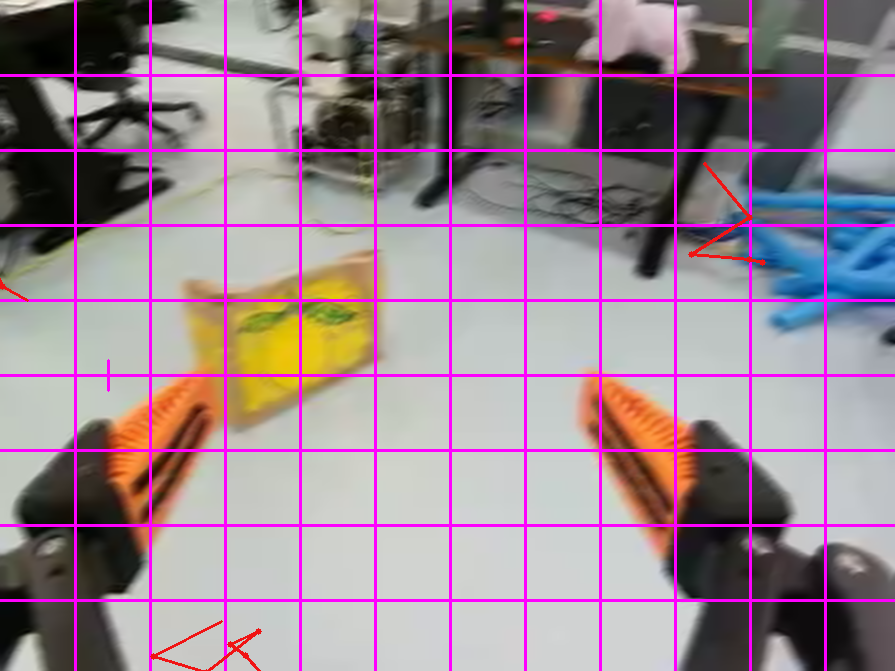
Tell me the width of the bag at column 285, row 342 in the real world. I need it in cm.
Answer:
46
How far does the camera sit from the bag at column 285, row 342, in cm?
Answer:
114
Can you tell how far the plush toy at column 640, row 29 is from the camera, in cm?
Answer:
121
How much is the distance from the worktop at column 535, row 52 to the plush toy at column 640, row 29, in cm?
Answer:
28
